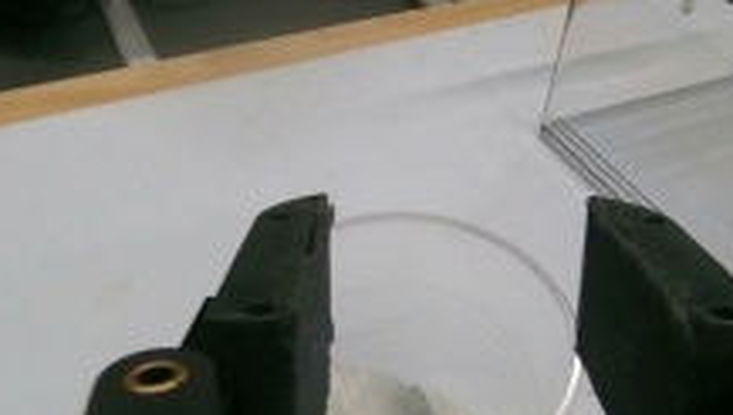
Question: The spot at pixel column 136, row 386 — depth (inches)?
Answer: Estimated at 2.7 in.

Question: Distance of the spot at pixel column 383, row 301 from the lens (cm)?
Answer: Somewhere near 18.6 cm.

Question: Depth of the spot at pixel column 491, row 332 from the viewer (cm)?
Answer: Somewhere near 17.7 cm.

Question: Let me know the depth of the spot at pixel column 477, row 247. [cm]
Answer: Maybe 17.2 cm.

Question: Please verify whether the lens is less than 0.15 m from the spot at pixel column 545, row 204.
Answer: no

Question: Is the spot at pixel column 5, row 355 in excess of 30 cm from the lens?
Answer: no

